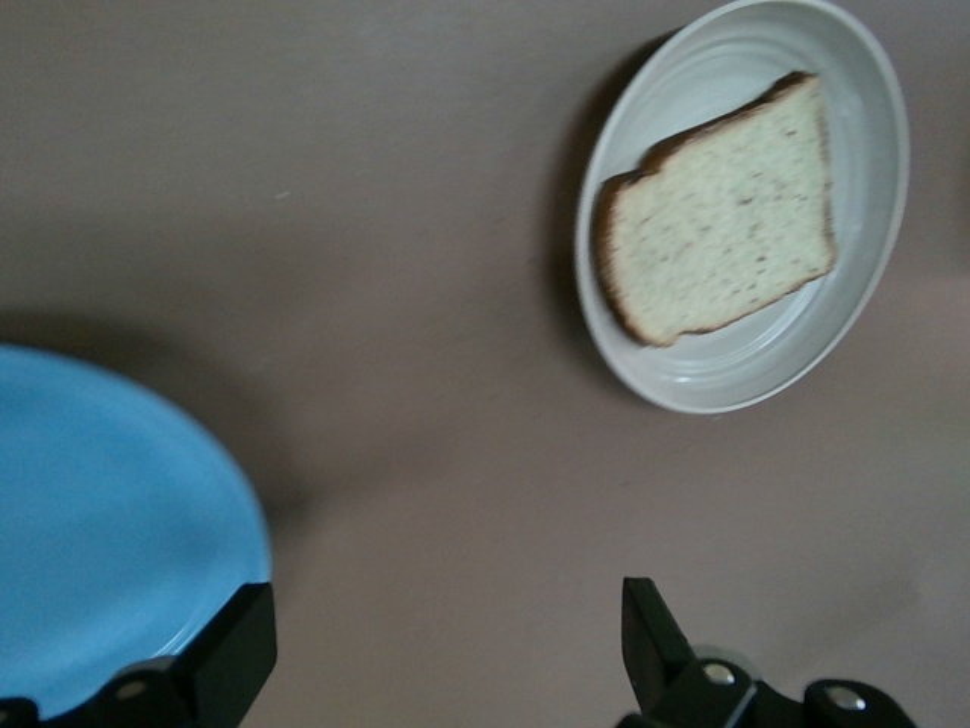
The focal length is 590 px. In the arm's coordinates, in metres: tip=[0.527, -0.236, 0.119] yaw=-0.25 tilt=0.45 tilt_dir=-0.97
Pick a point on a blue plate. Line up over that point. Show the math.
Blue plate: pixel (108, 516)
Going straight down, the gripper lands at: (374, 412)
Error right in the picture ≈ -0.113 m
Error up in the picture ≈ -0.023 m
Picture right, in the arm's axes = (cos(yaw), sin(yaw)) = (cos(-0.25), sin(-0.25)) = (0.969, -0.247)
Picture up, in the arm's axes = (-sin(yaw), cos(yaw)) = (0.247, 0.969)
Move = error right × picture right + error up × picture up = -0.113 × (0.969, -0.247) + (-0.023) × (0.247, 0.969) = (-0.115, 0.006) m
New position = tip + move = (0.527, -0.236) + (-0.115, 0.006) = (0.412, -0.230) m
Distance to move = √((-0.115)² + 0.006²) = 0.115 m
Lined up before the move (within 0.02 m)? 0.115 ≥ 0.02, so no
